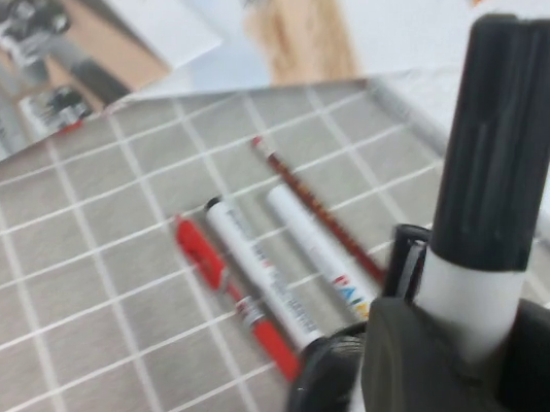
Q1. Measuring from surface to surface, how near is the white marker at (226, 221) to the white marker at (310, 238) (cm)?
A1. 2.6

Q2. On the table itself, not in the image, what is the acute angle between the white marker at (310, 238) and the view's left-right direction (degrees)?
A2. 57

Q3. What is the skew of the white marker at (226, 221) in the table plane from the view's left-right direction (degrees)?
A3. 56

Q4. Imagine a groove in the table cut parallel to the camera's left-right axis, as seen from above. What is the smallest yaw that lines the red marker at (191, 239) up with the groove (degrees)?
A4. 52

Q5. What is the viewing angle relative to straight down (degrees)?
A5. 35

